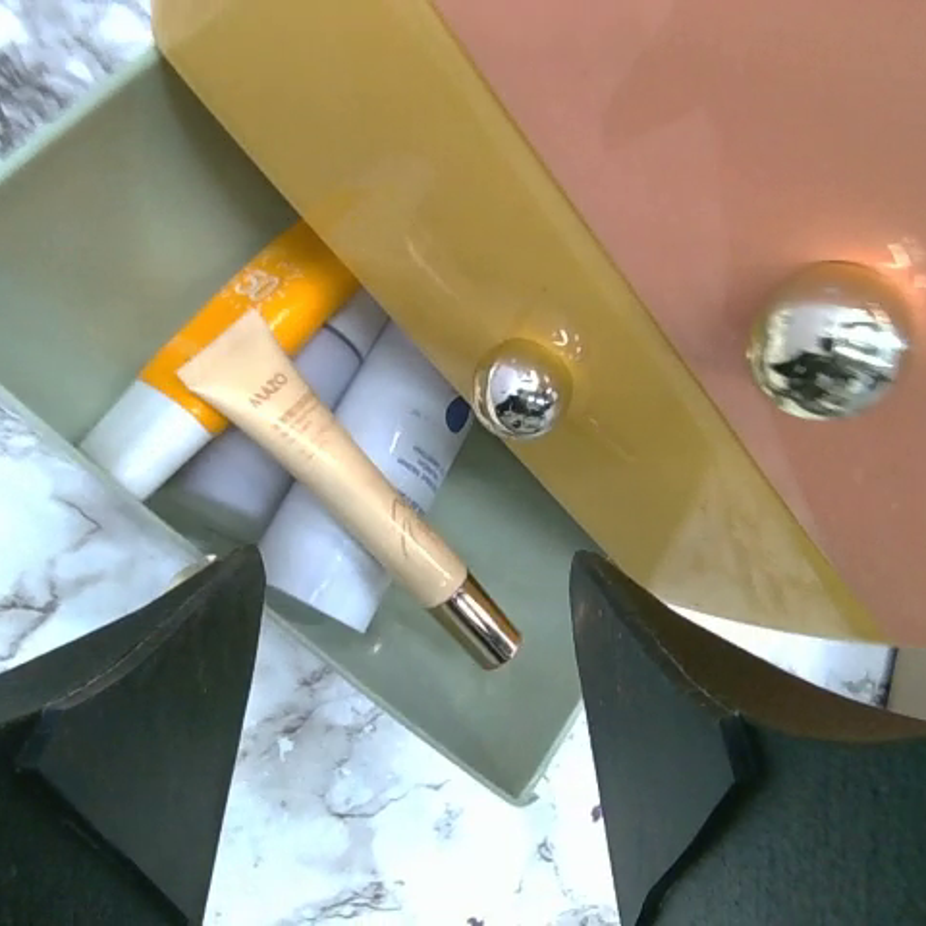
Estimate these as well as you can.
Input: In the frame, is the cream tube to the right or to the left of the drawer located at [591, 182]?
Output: Left
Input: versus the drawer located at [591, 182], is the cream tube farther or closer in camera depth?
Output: Farther
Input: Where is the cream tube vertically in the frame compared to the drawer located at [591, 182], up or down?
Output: Down
